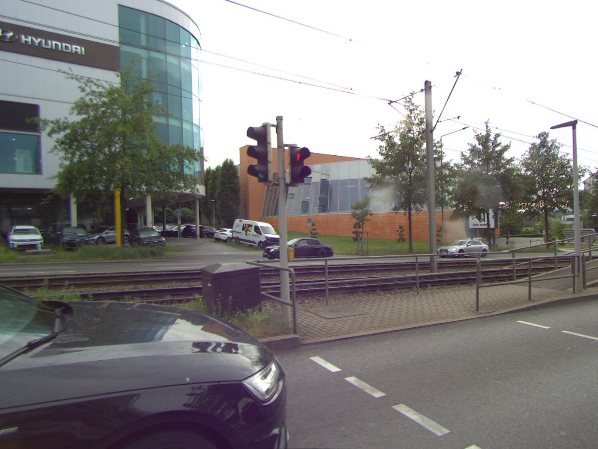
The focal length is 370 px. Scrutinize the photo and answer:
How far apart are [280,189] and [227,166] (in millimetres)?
55218

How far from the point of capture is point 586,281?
9718 mm

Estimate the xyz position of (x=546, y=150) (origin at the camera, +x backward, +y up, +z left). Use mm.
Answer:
(-44668, 8770, -30733)

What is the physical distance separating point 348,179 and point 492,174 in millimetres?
21686

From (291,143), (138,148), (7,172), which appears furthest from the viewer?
(7,172)

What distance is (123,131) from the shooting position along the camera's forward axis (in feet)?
68.0

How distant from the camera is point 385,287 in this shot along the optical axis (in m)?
10.0

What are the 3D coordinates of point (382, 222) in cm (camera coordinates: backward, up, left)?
(-4952, 31, -1133)

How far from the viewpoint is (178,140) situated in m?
24.1

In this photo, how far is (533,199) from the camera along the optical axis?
44.8m

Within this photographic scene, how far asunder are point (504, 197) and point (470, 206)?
3764 mm

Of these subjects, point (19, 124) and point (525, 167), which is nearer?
point (19, 124)

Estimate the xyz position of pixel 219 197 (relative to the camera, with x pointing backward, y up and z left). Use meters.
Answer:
(-57.97, 4.07, 12.42)

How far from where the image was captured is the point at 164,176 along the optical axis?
73.8 feet

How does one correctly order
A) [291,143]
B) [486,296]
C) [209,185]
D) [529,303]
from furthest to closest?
[209,185] > [486,296] > [529,303] > [291,143]

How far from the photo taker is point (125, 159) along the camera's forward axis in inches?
776

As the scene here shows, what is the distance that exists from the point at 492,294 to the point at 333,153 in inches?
2555

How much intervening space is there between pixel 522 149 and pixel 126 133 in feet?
153

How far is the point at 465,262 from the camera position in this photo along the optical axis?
17476mm

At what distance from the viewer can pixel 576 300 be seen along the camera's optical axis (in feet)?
26.0

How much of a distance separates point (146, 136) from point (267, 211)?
124 ft

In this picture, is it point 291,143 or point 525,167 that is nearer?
point 291,143

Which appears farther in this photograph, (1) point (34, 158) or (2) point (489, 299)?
(1) point (34, 158)
